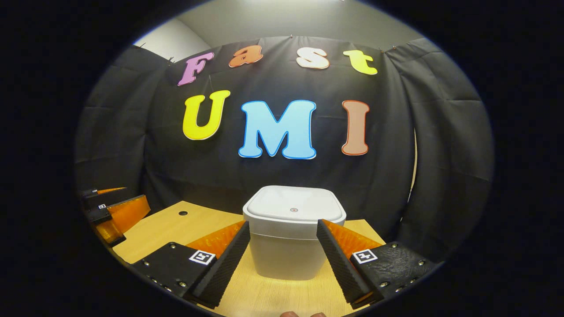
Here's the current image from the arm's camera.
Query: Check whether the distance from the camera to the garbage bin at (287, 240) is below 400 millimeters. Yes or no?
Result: Yes.
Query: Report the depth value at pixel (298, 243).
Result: Looking through the camera, pixel (298, 243) is about 188 millimeters away.
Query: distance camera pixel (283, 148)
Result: Pixel (283, 148) has a depth from the camera of 596 millimeters.
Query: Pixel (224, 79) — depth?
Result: As far as I can tell, pixel (224, 79) is 588 millimeters from the camera.
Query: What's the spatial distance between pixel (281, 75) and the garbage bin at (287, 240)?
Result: The 3D distance between pixel (281, 75) and the garbage bin at (287, 240) comes to 742 millimeters.
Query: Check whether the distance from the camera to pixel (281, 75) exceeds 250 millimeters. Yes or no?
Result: Yes.
